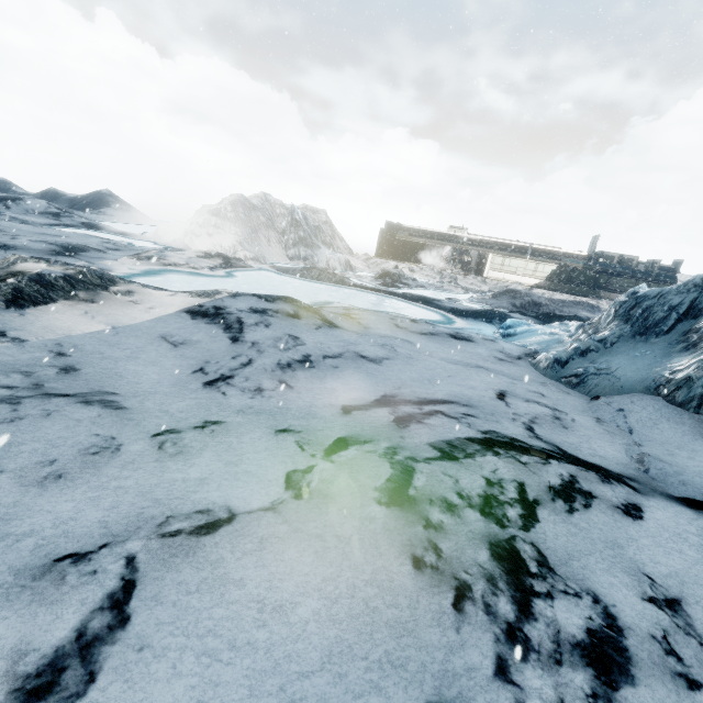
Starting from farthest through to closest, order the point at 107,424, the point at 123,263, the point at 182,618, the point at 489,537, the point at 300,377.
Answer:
the point at 123,263 > the point at 300,377 > the point at 107,424 > the point at 489,537 > the point at 182,618

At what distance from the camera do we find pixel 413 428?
19.6 feet

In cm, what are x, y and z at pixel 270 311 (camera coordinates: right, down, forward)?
(-268, -133, 1168)

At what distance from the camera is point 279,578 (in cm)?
329

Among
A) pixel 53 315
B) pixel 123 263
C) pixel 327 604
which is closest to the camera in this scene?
pixel 327 604

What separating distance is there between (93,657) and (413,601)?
8.17 ft

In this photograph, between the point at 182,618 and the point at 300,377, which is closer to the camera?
the point at 182,618

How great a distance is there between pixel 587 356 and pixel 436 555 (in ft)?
32.5

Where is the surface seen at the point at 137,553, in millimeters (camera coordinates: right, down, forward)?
(-1962, 1851, 3229)

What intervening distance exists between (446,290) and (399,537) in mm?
29345

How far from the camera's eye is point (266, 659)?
8.77 feet

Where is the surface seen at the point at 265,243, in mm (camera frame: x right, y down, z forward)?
(-7973, -10004, 32500)

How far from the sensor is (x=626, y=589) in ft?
11.5

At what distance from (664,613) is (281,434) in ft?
15.6

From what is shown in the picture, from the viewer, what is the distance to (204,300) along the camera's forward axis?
37.9 feet

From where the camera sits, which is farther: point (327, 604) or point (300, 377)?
point (300, 377)

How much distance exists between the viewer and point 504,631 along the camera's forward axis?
9.77 feet

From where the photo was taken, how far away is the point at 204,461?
4.57m

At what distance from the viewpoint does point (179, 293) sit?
1177 cm

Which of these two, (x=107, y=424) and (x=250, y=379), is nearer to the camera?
(x=107, y=424)

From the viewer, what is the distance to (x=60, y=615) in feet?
8.66

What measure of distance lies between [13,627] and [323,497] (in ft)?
8.93

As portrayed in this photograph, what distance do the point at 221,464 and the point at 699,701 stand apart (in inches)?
195
